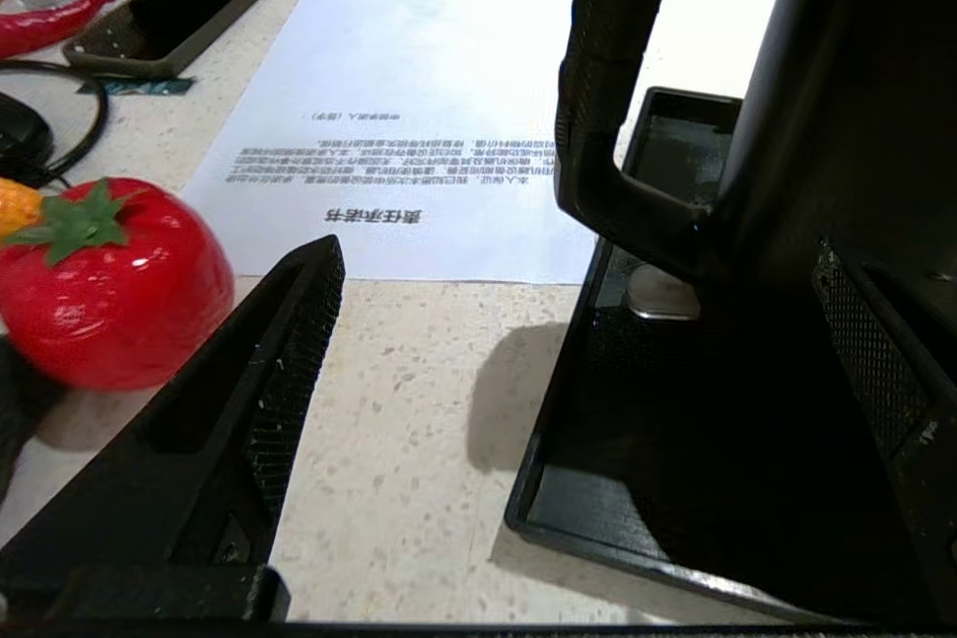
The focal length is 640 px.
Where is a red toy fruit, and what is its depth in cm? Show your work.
Location: (113, 279)
Edges: (37, 366), (183, 204)
Size in pixels = √((183 - 37)² + (366 - 204)²) = 218 px
Real size ≈ 7.2 cm
Distance = focal length × real size / size in pixels = 640 × 7.2 / 218 = 21.1 cm
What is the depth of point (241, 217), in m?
0.31
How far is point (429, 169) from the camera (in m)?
0.32
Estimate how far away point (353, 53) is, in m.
0.39
